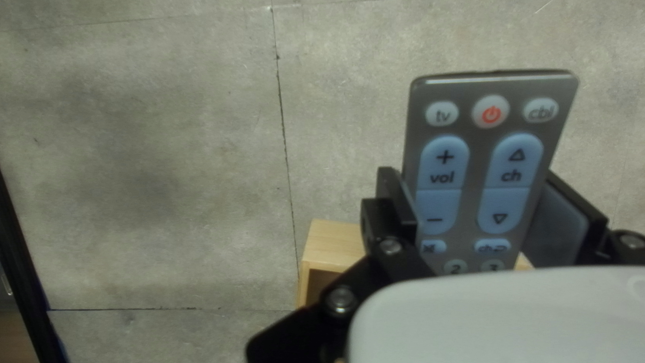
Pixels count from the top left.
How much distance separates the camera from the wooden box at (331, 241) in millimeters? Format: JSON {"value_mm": 282}
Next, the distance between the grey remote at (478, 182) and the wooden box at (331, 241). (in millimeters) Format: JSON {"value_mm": 159}
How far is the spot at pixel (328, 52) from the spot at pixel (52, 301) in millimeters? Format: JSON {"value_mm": 441}
